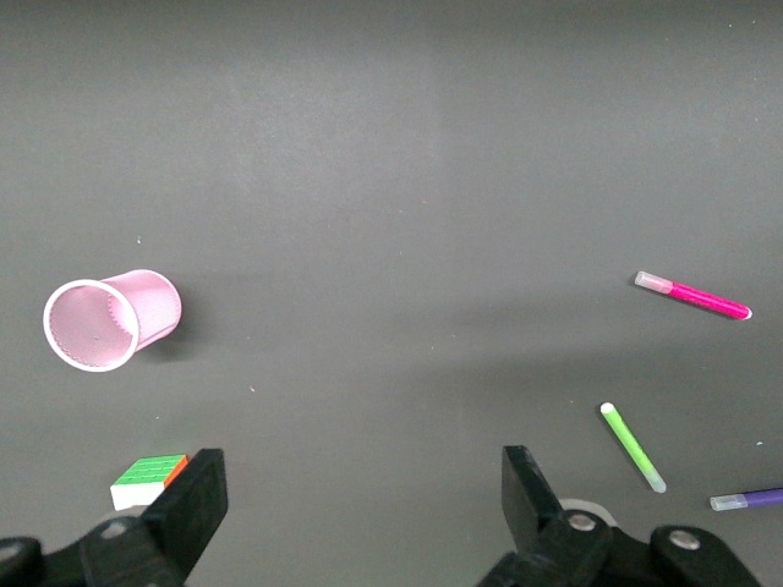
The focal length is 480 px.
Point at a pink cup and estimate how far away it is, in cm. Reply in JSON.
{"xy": [102, 321], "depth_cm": 49.8}
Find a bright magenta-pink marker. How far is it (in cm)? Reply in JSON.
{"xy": [683, 292], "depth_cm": 51.2}
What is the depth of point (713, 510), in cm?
57.6
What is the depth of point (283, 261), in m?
0.524
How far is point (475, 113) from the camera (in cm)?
48.7
